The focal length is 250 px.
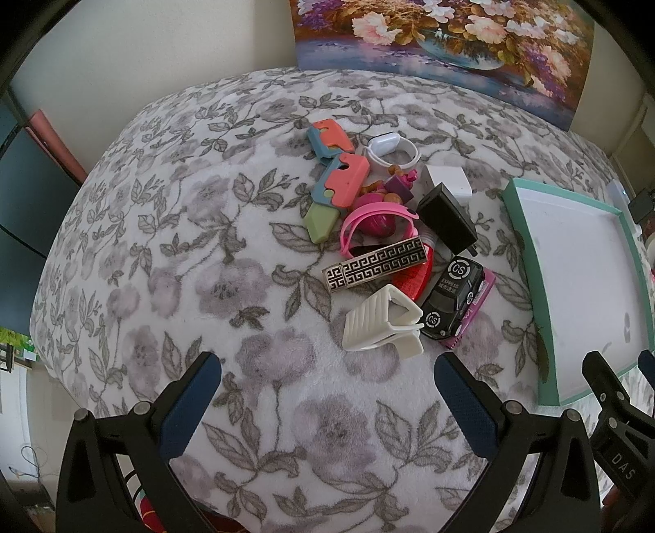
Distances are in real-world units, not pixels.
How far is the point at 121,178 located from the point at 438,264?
52.3cm

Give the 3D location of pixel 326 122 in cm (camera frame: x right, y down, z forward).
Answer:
(0.0, -19.2, 26.0)

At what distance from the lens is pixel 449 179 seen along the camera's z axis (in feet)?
0.677

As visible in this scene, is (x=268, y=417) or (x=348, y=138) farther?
(x=348, y=138)

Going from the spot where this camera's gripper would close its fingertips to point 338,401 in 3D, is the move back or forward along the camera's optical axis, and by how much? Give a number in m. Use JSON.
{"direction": "forward", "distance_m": 0.045}

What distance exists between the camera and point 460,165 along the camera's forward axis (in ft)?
0.791

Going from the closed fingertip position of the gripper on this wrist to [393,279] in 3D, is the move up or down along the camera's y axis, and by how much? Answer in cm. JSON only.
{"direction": "up", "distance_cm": 3.6}

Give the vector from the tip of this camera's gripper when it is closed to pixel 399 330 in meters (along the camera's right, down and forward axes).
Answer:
(0.042, -0.006, 0.008)

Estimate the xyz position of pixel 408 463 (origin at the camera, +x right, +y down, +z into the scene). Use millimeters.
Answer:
(64, 141, 150)

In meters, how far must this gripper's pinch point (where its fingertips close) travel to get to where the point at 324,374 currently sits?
0.065

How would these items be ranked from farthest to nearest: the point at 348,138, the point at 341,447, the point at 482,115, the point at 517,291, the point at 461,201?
the point at 482,115, the point at 348,138, the point at 461,201, the point at 517,291, the point at 341,447

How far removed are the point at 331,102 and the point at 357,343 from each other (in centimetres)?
34.2

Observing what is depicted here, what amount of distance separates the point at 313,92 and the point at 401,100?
0.143 m

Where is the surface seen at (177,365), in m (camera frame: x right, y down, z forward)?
(-0.139, 0.079, 0.195)

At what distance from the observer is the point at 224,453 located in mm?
163

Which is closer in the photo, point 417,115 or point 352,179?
point 352,179

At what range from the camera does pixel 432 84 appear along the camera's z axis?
12.52 inches

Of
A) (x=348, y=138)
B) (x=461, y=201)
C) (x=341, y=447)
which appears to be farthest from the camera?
(x=348, y=138)

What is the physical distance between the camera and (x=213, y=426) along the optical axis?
0.173 meters

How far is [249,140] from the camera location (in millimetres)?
291

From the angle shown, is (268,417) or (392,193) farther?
(392,193)

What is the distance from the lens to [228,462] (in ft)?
0.526

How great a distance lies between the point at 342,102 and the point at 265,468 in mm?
450

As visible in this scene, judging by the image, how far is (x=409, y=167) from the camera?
0.748ft

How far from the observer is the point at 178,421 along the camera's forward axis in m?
0.065

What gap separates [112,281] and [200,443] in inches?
9.05

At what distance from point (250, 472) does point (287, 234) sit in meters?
0.216
